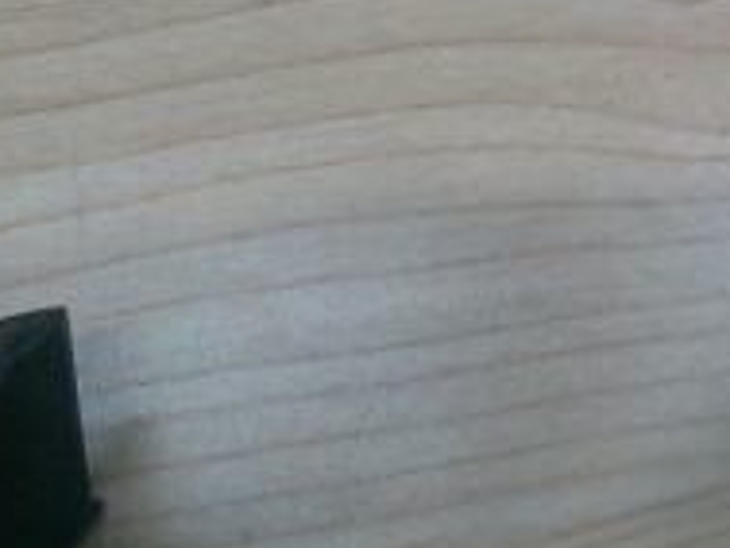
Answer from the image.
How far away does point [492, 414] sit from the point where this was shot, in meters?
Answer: 0.100 m
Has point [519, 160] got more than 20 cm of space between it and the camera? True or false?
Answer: False
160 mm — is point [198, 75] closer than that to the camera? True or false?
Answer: True
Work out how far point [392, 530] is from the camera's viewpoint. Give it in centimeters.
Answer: 9.4 cm
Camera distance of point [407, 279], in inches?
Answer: 4.3 in
